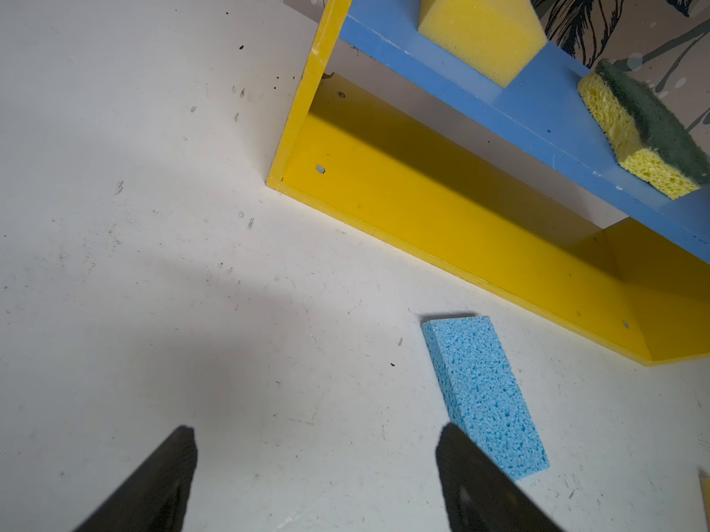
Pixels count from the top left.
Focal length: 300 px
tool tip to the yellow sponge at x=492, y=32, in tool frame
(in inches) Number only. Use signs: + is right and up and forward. [4.2, 4.8, 6.3]
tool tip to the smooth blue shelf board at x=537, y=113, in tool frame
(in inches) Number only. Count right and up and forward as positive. [6.0, 3.2, 6.6]
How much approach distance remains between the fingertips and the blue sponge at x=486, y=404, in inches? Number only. 4.5
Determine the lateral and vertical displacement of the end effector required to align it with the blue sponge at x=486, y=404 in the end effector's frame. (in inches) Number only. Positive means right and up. [5.6, -4.8]
